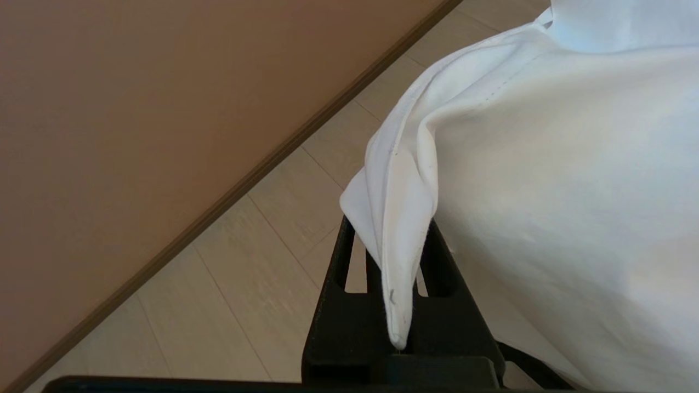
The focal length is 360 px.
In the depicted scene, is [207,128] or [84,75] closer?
[84,75]

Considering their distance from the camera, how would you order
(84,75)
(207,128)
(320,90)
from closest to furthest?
(84,75) → (207,128) → (320,90)

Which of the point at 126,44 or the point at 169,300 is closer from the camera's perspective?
the point at 126,44

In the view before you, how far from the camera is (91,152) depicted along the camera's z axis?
0.648 m

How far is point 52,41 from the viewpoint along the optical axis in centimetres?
51.5

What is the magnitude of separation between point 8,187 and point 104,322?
0.476 m

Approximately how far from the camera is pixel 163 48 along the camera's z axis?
2.013ft

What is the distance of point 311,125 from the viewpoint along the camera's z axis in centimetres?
96.4

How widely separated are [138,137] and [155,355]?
52.3 centimetres

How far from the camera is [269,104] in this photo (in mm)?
837

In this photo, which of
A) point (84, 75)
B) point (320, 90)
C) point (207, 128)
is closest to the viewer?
point (84, 75)

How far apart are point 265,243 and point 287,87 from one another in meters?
0.379

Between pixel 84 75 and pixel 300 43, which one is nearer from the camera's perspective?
pixel 84 75

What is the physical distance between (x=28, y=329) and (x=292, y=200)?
2.209 ft

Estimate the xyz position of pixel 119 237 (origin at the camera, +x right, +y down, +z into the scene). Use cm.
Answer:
(-52.4, 9.4, 80.5)

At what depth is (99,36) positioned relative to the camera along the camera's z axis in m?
0.546

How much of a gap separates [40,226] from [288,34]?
0.612m

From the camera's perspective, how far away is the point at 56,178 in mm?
638

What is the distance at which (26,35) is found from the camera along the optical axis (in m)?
0.494

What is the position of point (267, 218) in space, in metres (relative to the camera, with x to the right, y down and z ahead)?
(-0.210, 0.057, 0.913)

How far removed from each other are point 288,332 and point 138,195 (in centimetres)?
44.1

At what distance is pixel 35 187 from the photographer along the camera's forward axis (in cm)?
62.4

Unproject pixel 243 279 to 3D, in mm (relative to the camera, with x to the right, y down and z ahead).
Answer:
(-256, 202, 858)
